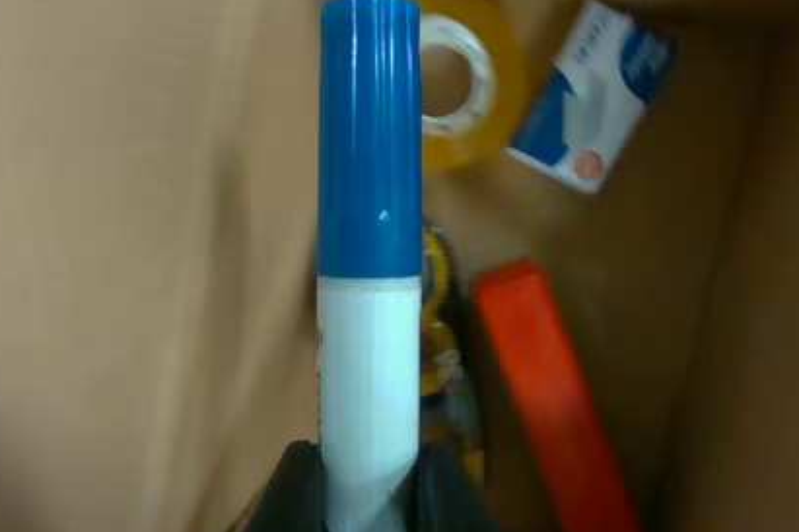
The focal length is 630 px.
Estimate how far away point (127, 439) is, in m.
0.137
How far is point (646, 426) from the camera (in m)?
0.213
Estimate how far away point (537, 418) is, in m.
0.182
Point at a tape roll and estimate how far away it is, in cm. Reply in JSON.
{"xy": [467, 134], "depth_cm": 20.1}
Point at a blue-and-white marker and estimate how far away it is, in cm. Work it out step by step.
Position in the image: (368, 63)
Edges: (319, 295), (418, 295)
Span in pixels = 418 - 319 = 99 px
Actual span ≈ 1.4 cm
Distance from the camera = focal length * actual span / span in pixels = 630 * 1.4 / 99 = 8.9 cm
